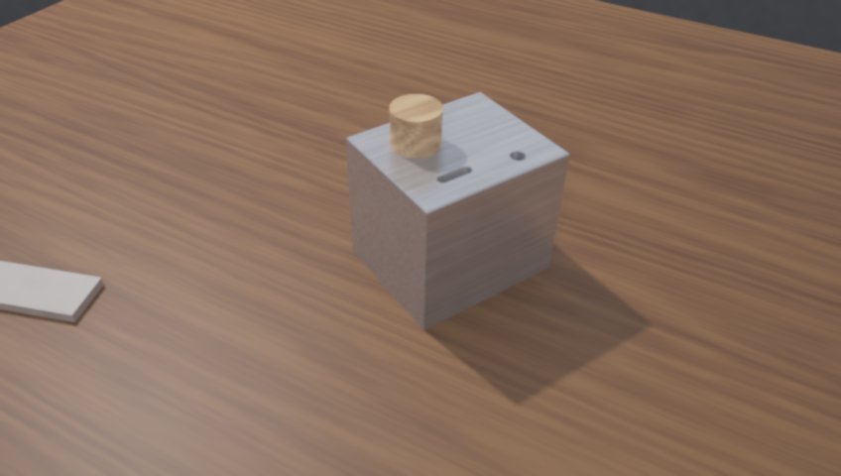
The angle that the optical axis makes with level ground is 41 degrees.
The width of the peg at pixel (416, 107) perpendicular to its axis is 2.0 centimetres.
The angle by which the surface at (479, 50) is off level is 0 degrees.
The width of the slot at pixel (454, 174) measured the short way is 0.5 centimetres.
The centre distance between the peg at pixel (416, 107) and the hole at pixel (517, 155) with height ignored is 4.0 centimetres.
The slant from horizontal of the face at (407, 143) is 90 degrees.
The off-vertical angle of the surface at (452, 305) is 0 degrees.
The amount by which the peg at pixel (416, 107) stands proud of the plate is 1.6 centimetres.
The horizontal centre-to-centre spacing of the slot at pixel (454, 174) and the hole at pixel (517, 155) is 2.8 centimetres.
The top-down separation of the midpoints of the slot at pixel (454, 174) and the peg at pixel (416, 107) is 2.5 centimetres.
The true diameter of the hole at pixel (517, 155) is 0.6 centimetres.
